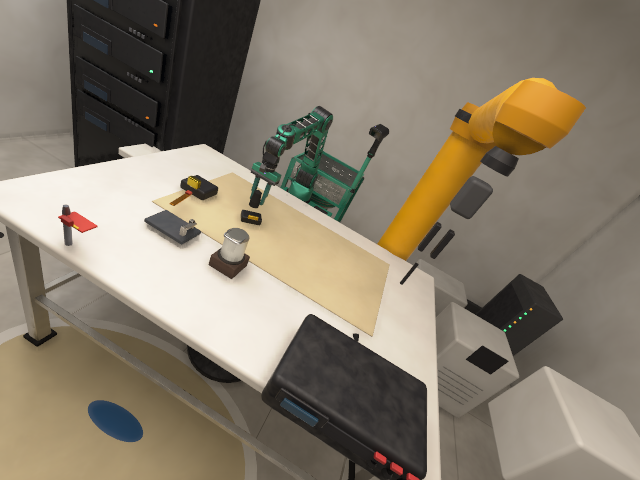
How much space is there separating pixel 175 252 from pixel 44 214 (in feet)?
1.400

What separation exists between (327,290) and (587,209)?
2.811 meters

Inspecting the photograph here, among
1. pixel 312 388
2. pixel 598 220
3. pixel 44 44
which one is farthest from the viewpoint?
pixel 598 220

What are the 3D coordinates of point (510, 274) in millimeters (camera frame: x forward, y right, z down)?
(3068, 2050, 371)

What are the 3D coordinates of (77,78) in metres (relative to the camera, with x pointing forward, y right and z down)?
(1.820, -1.548, -1.031)

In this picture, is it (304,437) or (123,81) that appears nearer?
(304,437)

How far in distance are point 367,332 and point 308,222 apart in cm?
73.4

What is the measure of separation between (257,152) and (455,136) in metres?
2.515

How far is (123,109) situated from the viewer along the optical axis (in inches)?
70.99

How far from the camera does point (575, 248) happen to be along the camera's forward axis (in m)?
2.766

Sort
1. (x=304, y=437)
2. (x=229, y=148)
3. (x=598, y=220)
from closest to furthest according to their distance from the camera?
(x=304, y=437) → (x=598, y=220) → (x=229, y=148)

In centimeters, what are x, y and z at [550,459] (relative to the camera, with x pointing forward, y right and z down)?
(105.2, 85.0, 81.0)

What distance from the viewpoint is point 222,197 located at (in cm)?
148.2

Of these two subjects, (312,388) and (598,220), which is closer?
(312,388)

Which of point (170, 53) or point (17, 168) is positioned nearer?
point (170, 53)

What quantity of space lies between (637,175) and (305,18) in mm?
3225

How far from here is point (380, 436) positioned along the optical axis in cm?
71.1

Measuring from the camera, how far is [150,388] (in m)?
1.444

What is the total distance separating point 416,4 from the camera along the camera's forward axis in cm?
240.3

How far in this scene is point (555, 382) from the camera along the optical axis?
1.204 metres

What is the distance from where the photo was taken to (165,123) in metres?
1.771

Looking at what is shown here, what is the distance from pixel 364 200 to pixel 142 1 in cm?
241.2

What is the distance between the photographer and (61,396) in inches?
50.43
